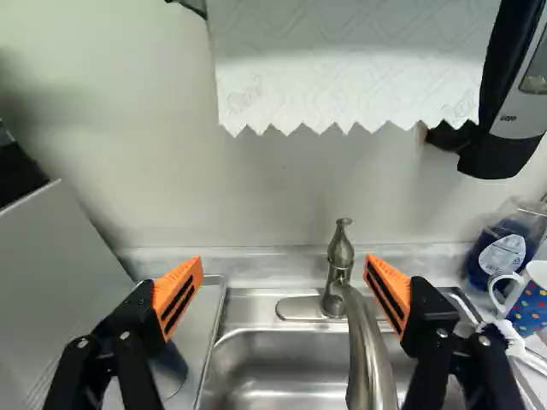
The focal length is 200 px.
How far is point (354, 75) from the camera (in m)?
0.149
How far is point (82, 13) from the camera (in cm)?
26.6
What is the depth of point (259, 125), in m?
0.155
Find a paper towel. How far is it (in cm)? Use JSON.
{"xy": [318, 64], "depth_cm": 14.7}
